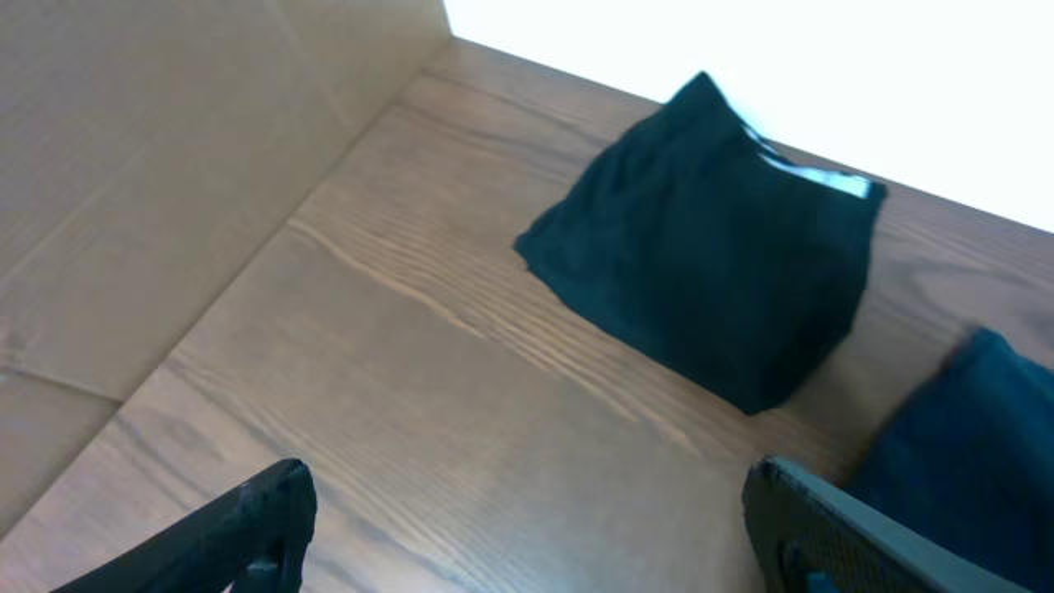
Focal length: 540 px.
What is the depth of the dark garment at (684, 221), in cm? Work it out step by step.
True size: about 27.9 cm
Endpoints: (593, 163), (849, 325)
Apparent size = sqrt((849 - 593)^2 + (325 - 163)^2) = 303 px
Depth = focal length * true size / apparent size = 540 * 27.9 / 303 = 49.7 cm
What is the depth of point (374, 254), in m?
0.59
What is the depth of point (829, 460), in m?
0.44
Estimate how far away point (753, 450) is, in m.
0.45
